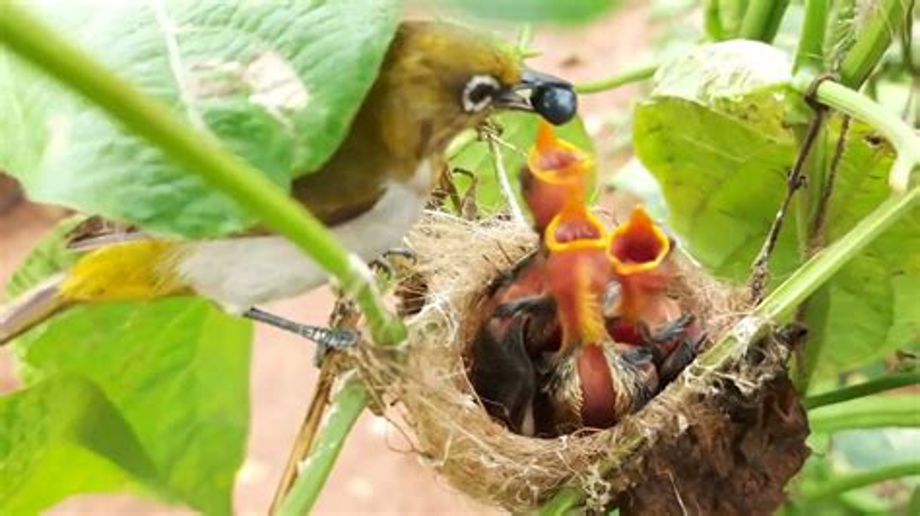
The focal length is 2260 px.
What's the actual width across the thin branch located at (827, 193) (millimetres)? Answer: 2
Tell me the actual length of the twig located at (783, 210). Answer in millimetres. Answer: 37
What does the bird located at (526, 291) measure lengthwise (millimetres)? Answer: 54
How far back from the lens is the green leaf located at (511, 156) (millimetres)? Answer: 416
